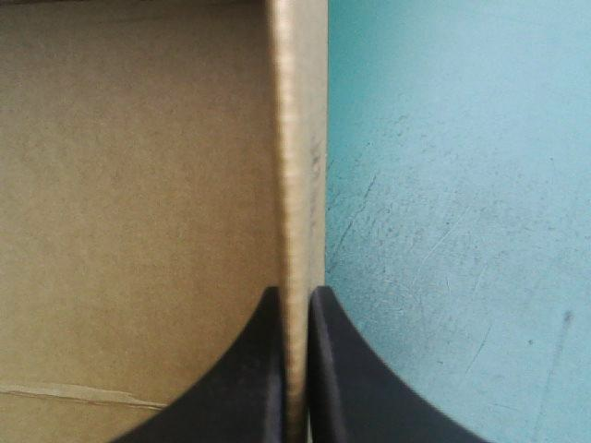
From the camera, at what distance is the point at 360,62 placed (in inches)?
20.32

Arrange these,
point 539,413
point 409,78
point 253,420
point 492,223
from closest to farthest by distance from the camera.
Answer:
point 253,420 < point 539,413 < point 492,223 < point 409,78

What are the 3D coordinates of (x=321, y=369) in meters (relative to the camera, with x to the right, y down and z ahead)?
(0.005, 0.031, 0.083)

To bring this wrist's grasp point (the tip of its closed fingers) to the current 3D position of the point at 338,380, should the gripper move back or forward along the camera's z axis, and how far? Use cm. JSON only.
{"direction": "back", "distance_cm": 4.5}

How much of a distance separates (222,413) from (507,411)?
36.3 cm

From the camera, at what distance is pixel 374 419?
6.5cm

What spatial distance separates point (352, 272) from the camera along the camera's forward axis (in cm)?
41.7

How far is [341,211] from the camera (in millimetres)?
443

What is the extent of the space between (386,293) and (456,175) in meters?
0.135

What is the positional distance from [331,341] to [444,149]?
400 mm

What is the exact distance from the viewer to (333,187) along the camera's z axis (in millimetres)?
455

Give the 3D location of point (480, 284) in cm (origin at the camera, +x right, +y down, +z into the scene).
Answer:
(16.1, 7.3, 39.7)

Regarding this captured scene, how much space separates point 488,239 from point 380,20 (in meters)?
0.286

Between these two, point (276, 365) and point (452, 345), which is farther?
point (452, 345)

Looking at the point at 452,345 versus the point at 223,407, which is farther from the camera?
the point at 452,345

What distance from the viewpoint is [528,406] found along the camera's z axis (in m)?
0.355

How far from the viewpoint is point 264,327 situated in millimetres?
96

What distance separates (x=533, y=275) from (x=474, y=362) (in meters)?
0.092

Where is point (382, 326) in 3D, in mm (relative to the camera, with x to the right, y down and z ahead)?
(76, 109, 394)

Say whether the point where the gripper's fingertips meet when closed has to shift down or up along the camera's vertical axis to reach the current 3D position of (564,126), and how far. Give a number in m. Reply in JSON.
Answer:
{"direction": "up", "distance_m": 0.104}

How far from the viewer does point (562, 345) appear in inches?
14.52

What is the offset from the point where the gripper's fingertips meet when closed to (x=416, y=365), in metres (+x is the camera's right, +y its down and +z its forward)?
(0.099, 0.104, 0.255)

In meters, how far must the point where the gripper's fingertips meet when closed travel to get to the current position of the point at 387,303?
0.296

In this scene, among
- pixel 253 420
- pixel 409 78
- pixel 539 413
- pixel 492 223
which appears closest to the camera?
pixel 253 420

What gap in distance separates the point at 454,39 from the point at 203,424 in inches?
20.94

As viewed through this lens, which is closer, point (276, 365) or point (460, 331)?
point (276, 365)

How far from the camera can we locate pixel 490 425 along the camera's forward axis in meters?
0.352
